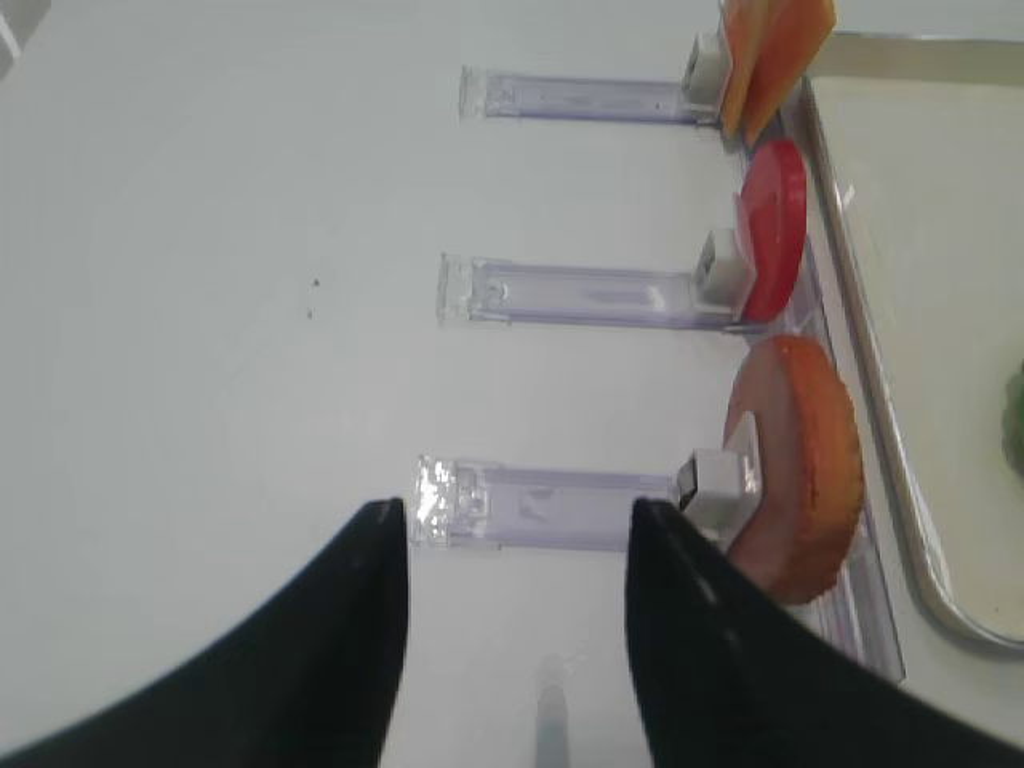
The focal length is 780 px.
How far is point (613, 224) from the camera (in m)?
0.419
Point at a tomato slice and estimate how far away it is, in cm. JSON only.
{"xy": [773, 199], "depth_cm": 33.5}
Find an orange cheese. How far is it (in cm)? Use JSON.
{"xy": [802, 24], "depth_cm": 38.0}
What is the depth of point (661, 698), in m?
0.099
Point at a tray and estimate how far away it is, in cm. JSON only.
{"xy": [925, 223], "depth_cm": 42.5}
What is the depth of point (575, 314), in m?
0.384
